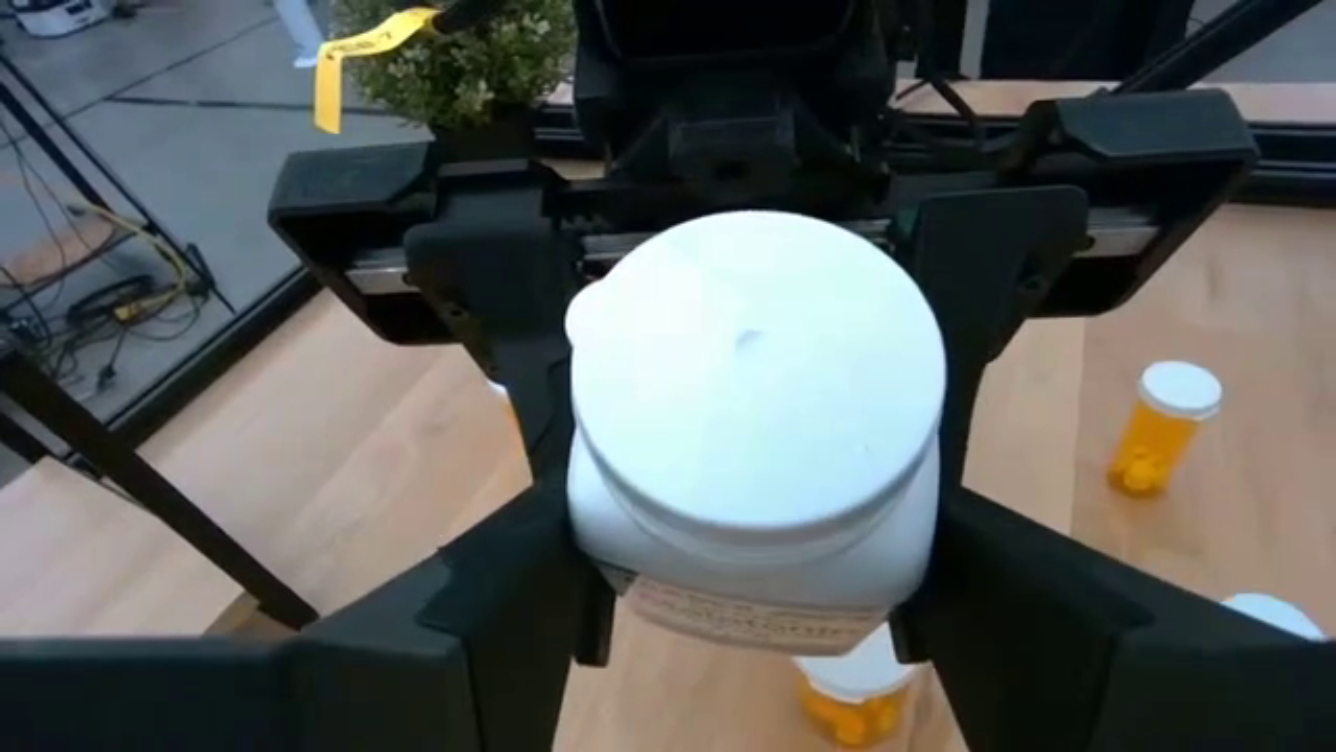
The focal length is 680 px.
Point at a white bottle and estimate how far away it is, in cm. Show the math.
Pixel: (758, 362)
Edge pixels: (577, 433), (936, 433)
Apparent span = 936 - 577 = 359 px
True span ≈ 3.7 cm
Depth = focal length × true span / apparent span = 680 × 3.7 / 359 = 7.0 cm
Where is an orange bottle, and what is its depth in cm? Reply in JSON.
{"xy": [1180, 387], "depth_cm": 26.3}
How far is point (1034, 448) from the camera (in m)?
0.326
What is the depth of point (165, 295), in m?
2.189
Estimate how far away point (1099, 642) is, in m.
0.059
